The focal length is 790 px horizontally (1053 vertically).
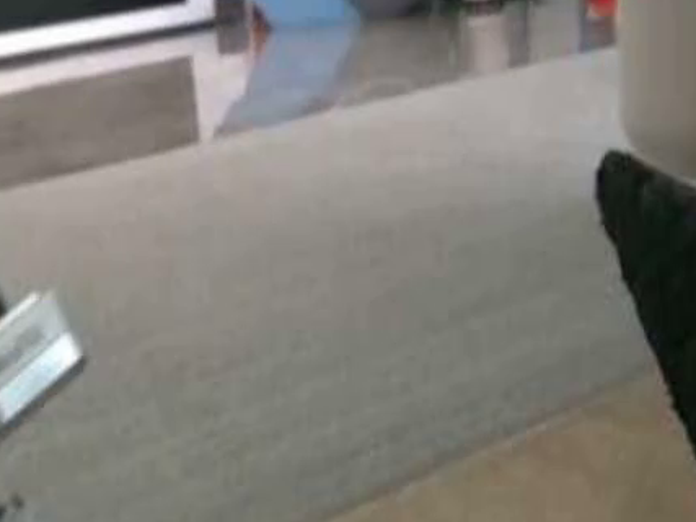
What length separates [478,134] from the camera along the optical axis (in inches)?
111.32

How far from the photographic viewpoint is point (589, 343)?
4.626 ft

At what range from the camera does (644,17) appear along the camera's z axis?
1.767 m

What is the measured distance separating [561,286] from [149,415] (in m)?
0.825

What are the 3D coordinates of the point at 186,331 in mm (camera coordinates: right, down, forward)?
(-337, 109, 1588)

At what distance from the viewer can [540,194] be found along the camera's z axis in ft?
7.078

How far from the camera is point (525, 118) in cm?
294.6

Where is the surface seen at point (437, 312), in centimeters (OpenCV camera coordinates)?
(16.2, 7.2, 156.8)

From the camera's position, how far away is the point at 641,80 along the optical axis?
1.815m

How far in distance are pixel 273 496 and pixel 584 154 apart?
162.7cm

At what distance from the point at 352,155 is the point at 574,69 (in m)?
1.474

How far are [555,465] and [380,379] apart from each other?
1.078ft

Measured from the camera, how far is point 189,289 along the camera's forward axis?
1.806 metres

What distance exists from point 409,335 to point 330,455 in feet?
1.209

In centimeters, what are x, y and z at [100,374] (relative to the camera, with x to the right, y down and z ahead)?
(-47.4, 16.3, 144.5)

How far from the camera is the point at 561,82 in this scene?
3482mm

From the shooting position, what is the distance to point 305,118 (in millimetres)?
3026

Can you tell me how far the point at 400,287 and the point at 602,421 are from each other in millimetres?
572
